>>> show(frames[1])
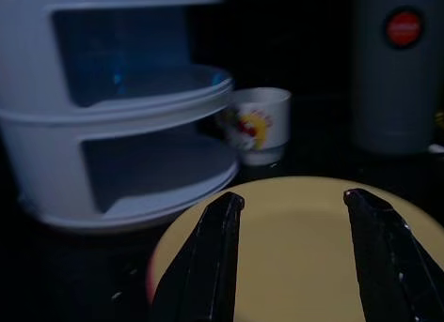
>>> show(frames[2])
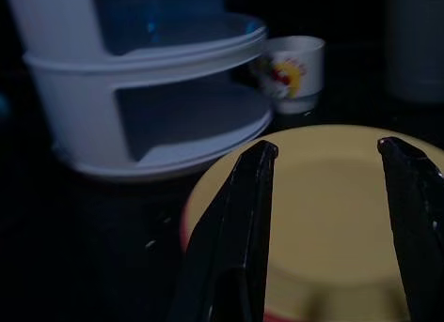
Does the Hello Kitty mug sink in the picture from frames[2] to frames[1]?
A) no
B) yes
B)
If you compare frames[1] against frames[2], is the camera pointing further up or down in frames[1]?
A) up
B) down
A)
